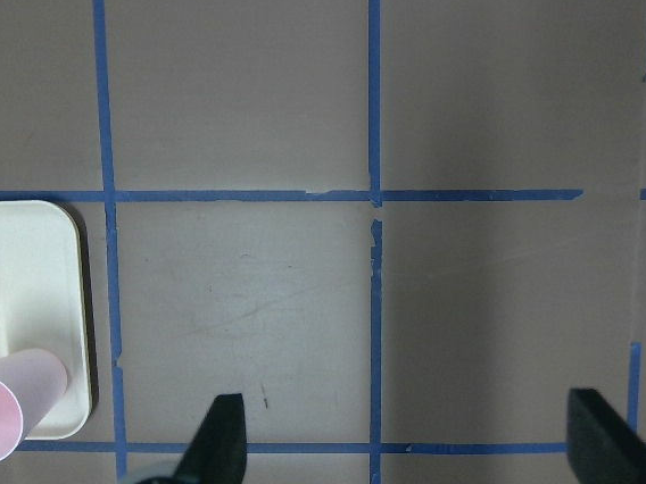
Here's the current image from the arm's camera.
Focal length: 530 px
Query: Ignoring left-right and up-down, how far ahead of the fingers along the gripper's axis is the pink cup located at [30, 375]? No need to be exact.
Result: Estimated 0.27 metres.
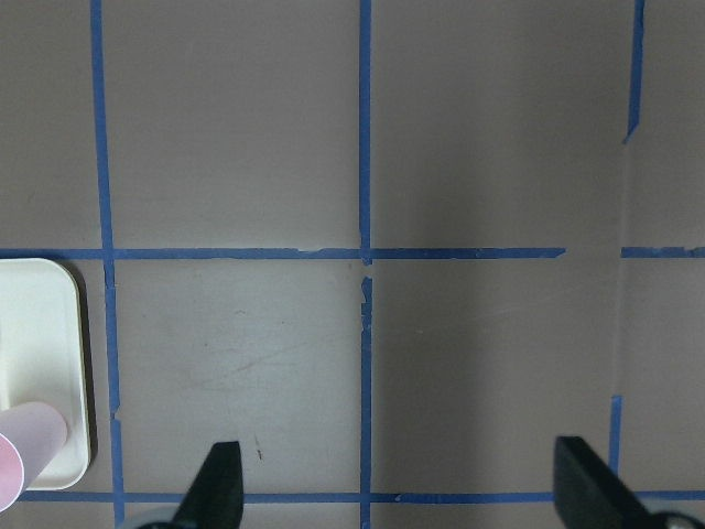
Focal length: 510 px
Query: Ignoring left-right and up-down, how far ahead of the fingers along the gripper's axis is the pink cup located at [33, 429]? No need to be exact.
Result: Estimated 0.27 metres.
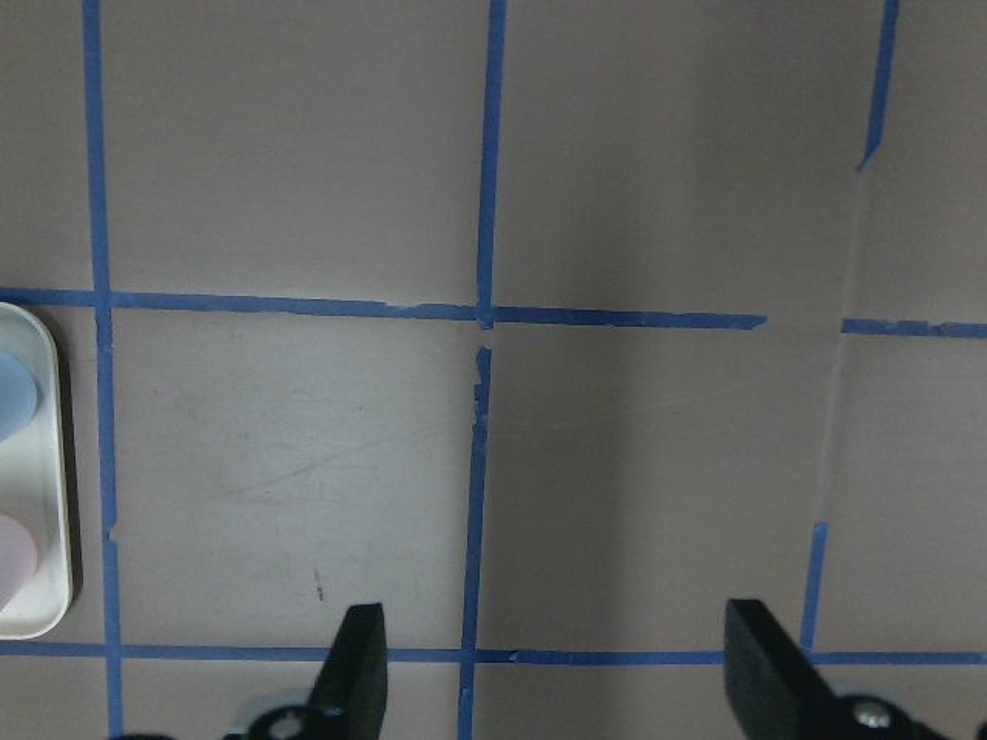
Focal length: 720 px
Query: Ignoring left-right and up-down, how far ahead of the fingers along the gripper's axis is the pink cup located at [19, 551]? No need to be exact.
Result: Estimated 0.28 metres.
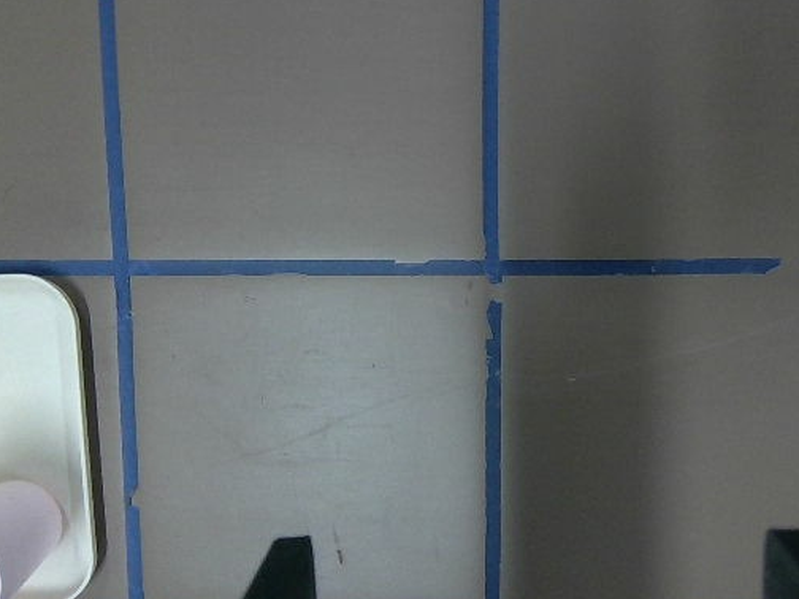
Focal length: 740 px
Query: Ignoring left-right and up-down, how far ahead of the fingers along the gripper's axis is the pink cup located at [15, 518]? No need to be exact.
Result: Estimated 0.27 metres.
